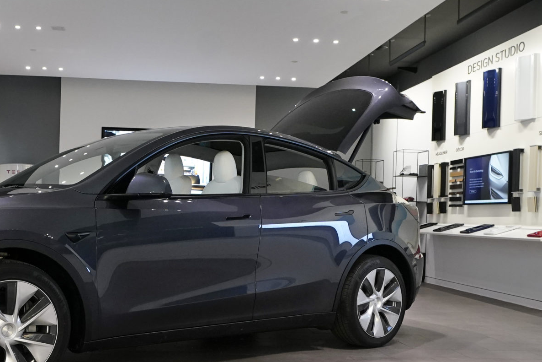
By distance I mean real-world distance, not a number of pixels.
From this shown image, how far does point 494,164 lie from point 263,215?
5.83m

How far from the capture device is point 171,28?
866 centimetres

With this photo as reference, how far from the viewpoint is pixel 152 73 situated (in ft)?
38.0

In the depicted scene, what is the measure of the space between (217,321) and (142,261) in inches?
23.0

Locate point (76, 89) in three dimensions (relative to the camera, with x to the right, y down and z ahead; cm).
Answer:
(-406, -190, 1240)

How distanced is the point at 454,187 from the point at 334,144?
5.04 m

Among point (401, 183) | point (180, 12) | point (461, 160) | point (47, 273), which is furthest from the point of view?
point (401, 183)

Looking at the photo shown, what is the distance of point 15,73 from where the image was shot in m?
11.9

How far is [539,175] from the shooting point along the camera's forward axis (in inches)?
302

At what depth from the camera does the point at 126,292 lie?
117 inches

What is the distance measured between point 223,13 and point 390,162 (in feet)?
18.2

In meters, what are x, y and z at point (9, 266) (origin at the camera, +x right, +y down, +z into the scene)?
(-1.18, 0.39, 2.63)

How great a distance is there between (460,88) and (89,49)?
576cm

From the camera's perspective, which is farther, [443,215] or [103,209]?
[443,215]

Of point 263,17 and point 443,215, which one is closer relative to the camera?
point 263,17

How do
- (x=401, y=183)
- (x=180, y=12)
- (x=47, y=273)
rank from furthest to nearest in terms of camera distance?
(x=401, y=183)
(x=180, y=12)
(x=47, y=273)

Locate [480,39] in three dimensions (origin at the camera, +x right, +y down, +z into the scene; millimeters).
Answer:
(3020, -2075, 9714)

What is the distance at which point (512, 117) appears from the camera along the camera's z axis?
27.3ft

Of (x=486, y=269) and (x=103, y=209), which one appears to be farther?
(x=486, y=269)

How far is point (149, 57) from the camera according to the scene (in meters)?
10.3

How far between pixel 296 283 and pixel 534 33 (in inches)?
230

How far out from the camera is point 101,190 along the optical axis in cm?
299

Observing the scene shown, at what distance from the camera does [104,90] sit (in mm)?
12547
